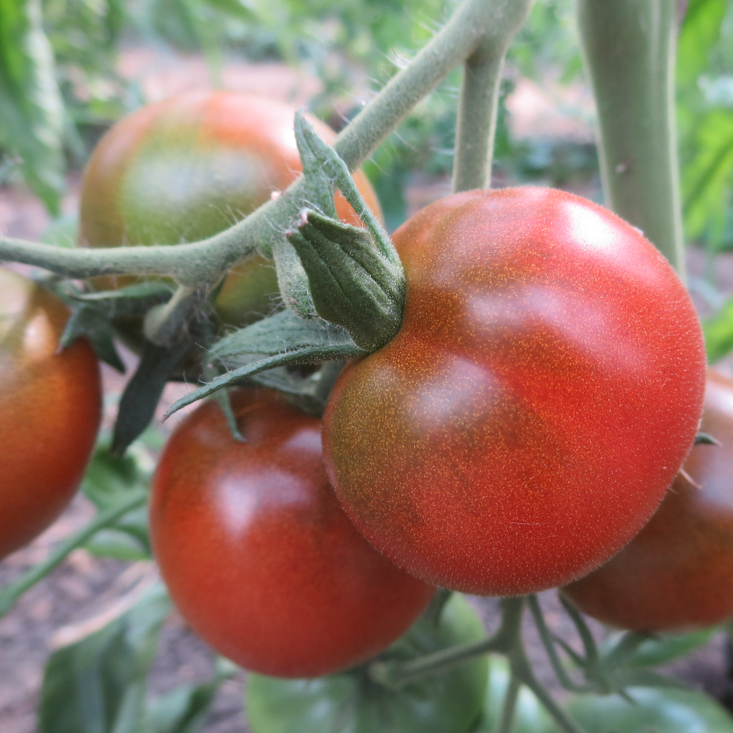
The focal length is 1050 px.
How far apart are the green sepal at (274, 353) and the unripe green tomato at (200, 184) in real space, point to point?
(a) 4.9 centimetres
(b) 22.6 centimetres
(c) 10.5 centimetres
(d) 2.3 centimetres
Answer: a
In this image, which is closer: the unripe green tomato at (200, 184) or the green stem at (452, 652)?
(a) the unripe green tomato
(b) the green stem
Answer: a
which is nearer, the green sepal at (274, 353) or the surface at (125, 628)
(a) the surface at (125, 628)
(b) the green sepal at (274, 353)
Answer: b
the camera and the red tomato with dark shoulder at (519, 394) less than 6 centimetres apart?
(a) No
(b) Yes
Answer: a
What's the distance from my viewpoint to the surface at (304, 405)?
(a) 20.7 centimetres
(b) 31.6 centimetres
Answer: a
Work out how far the surface at (323, 533) is from the camera's viewpoint.
(a) 10.2 centimetres
(b) 19.8 centimetres
Answer: b
Estimate the camera's range to the surface at (292, 408).
(a) 5.4 centimetres
(b) 13.4 centimetres
(c) 21.0 centimetres
(d) 8.5 centimetres
Answer: c
how far the red tomato with dark shoulder at (519, 394) from the green stem at (452, 652)
(a) 11.1 centimetres
(b) 7.0 centimetres
(c) 4.4 centimetres
Answer: a
